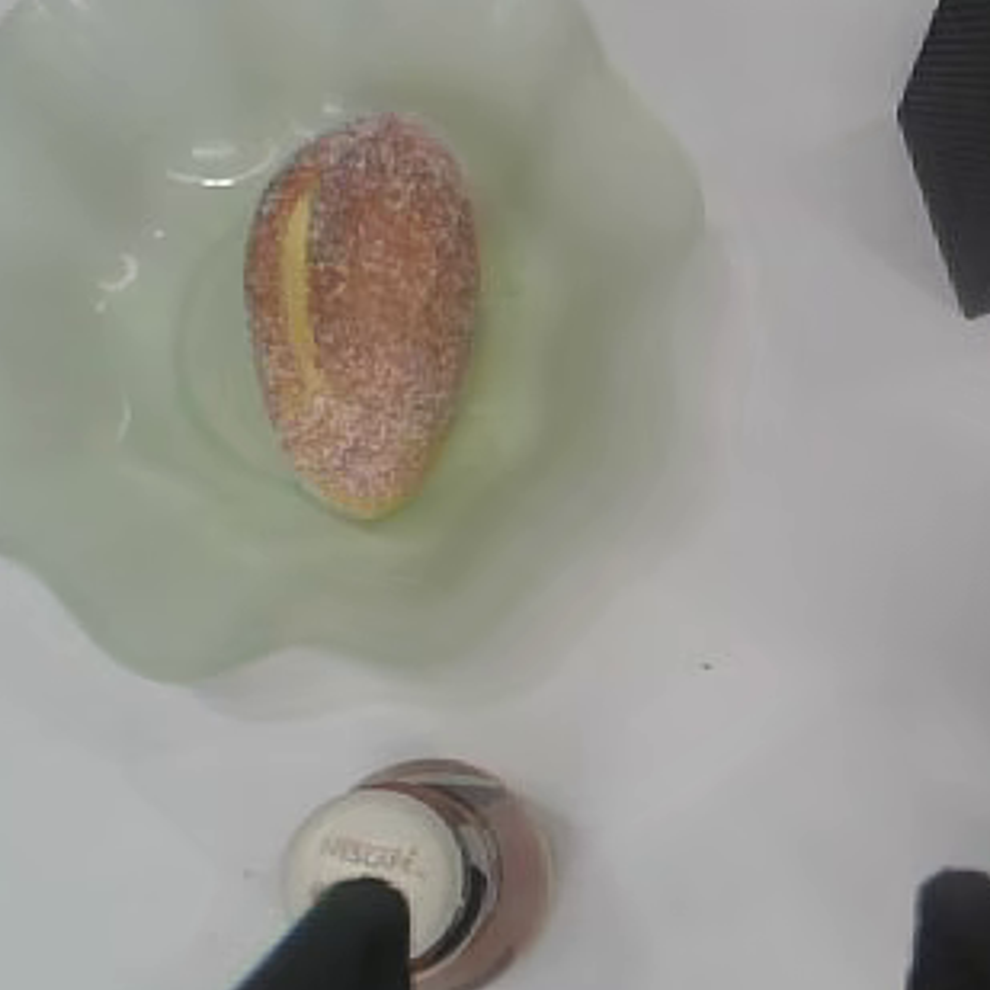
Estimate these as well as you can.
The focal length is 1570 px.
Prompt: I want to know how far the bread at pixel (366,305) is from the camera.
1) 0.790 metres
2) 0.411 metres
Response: 2) 0.411 metres

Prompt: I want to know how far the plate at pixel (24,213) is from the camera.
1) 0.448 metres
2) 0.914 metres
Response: 1) 0.448 metres

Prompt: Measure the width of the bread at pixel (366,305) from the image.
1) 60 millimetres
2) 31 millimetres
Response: 1) 60 millimetres

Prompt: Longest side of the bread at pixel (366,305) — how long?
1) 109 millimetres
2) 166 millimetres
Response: 1) 109 millimetres

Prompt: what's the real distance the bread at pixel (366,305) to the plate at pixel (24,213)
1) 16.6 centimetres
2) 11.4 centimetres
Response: 2) 11.4 centimetres

